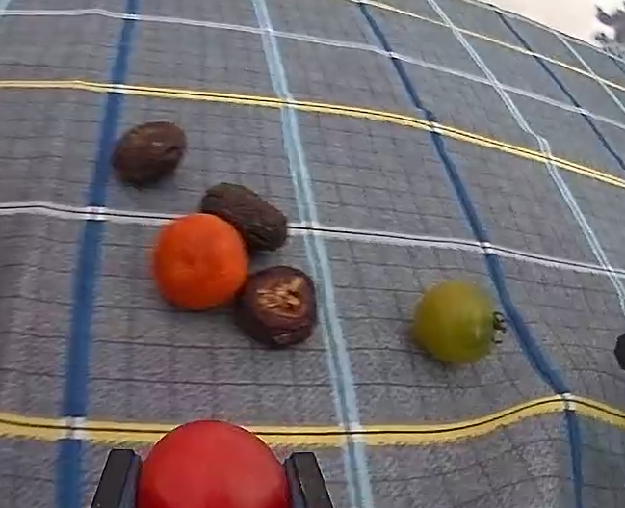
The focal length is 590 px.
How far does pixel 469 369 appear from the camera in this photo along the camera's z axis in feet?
0.862

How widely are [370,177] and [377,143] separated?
3.8cm

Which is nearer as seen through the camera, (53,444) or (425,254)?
(53,444)

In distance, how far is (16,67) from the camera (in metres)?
0.326

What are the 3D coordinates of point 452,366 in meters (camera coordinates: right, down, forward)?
(0.064, 0.050, 0.261)

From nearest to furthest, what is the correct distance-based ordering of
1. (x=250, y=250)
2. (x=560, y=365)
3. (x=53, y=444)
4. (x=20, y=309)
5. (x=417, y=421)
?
(x=53, y=444) → (x=20, y=309) → (x=417, y=421) → (x=250, y=250) → (x=560, y=365)

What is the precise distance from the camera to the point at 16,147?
27.6 centimetres

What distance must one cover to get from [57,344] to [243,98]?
0.207 metres

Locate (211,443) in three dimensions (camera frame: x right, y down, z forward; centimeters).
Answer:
(-1.9, 3.6, 10.7)

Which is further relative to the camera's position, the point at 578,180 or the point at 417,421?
the point at 578,180

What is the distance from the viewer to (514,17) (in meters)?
0.683

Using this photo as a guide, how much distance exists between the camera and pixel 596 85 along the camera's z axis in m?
0.614

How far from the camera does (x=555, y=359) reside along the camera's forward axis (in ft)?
0.916

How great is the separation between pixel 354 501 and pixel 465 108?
0.329 metres

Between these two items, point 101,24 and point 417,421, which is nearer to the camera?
point 417,421

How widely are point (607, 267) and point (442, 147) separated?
135 mm

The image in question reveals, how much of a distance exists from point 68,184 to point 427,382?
0.625 feet

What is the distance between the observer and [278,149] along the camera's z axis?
0.332 metres

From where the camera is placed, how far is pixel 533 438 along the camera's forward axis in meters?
0.226

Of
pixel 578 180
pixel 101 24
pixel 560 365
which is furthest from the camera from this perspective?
pixel 578 180

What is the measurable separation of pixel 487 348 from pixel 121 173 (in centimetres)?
19.2

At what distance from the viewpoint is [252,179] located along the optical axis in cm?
30.8

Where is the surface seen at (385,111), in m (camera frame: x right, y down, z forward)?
(0.052, -0.098, 0.398)
